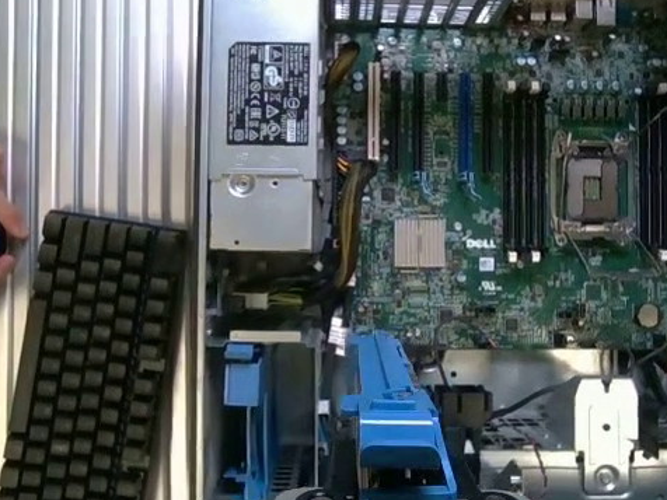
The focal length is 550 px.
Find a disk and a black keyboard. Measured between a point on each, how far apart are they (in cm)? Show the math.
Disk: pixel (393, 427), depth ≈ 11.0 cm
Black keyboard: pixel (87, 385), depth ≈ 46.8 cm
Offset across the image ≈ 24.8 cm
Depth offset = 46.8 − 11.0 = 35.8 cm
Total distance = √(offset across the image² + depth offset²) = √(24.8² + 35.8²) = 43.6 cm
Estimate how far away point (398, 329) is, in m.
0.485
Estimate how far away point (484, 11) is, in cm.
46.4
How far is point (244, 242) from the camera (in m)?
0.338
